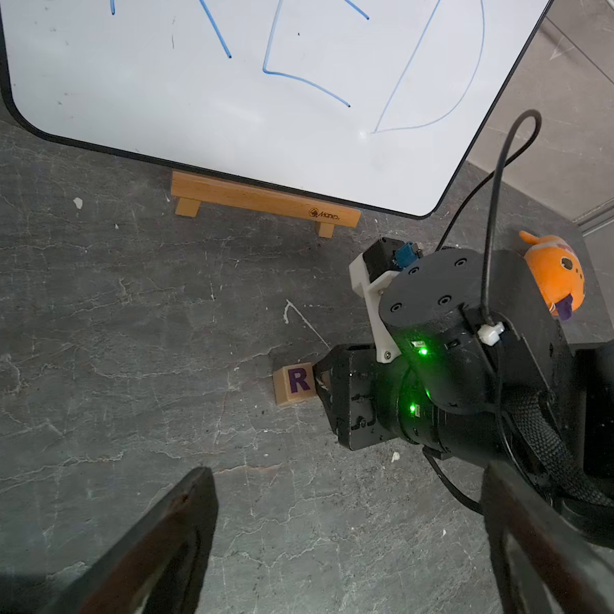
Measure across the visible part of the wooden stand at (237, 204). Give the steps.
True span ≈ 18.2 cm
Endpoints: (171, 191), (353, 227)
Span in the image = √((353 − 171)² + (227 − 191)²) = 186 px
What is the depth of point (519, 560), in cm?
7.2
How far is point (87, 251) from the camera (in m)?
0.288
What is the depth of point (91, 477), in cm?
24.2
